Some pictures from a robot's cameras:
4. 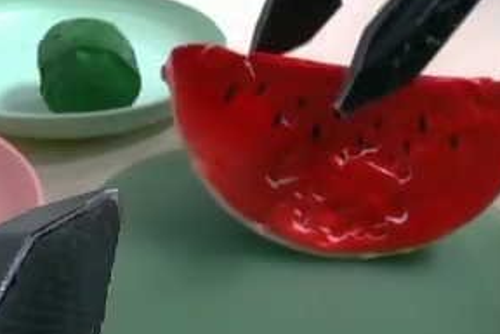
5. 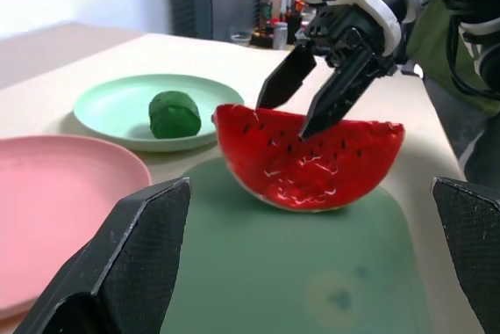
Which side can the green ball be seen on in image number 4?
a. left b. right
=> a
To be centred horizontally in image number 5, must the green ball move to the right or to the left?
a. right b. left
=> a
